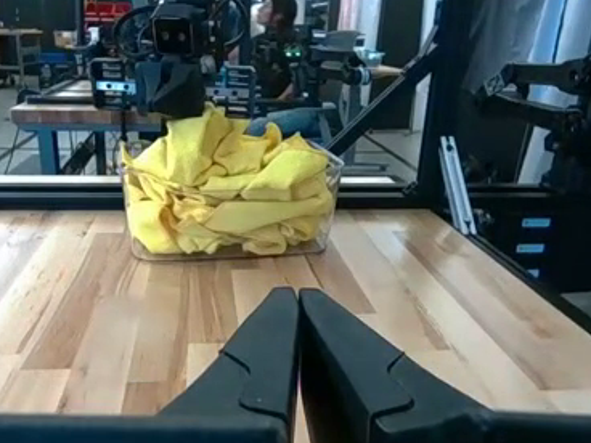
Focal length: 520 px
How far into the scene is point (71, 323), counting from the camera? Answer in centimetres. 44.3 centimetres
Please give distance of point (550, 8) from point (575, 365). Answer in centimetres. 242.8 centimetres
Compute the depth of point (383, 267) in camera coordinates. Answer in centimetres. 60.2 centimetres
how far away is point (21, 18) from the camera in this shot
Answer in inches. 167.4 inches
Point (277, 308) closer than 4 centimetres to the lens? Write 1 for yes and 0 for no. 0
